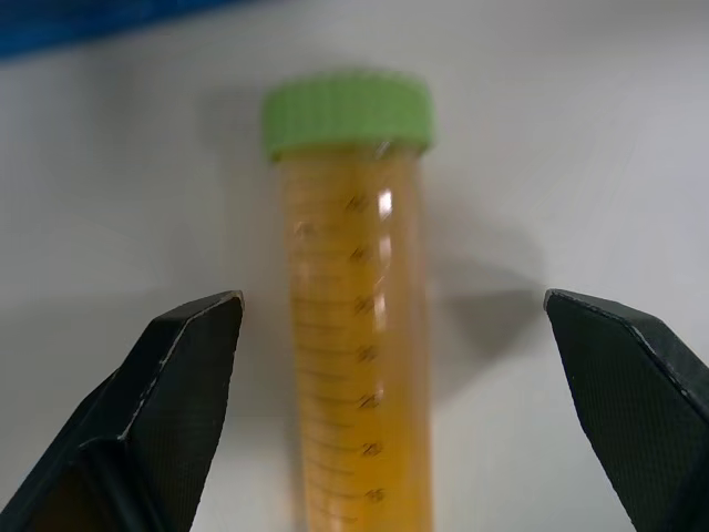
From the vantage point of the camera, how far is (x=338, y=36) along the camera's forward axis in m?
0.100

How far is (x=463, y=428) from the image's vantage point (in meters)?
0.107

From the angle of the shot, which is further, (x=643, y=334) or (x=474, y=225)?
(x=474, y=225)

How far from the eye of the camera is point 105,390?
62 mm

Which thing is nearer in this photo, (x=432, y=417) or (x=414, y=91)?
(x=414, y=91)

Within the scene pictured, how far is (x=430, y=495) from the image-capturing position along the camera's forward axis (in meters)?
0.101

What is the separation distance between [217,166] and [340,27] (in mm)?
43

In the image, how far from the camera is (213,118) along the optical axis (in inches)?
3.99

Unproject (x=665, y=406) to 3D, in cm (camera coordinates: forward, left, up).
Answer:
(6.3, -4.6, -2.0)

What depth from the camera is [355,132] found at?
81 millimetres

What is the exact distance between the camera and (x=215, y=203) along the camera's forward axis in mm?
103

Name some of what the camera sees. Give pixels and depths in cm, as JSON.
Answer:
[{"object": "green cap", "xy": [349, 113], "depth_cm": 8.1}]

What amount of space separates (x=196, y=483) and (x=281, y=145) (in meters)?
0.062

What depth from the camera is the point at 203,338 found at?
3.06 inches

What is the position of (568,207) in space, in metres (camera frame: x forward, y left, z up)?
(0.104, -0.052, 0.015)

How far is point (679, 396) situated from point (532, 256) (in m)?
0.049
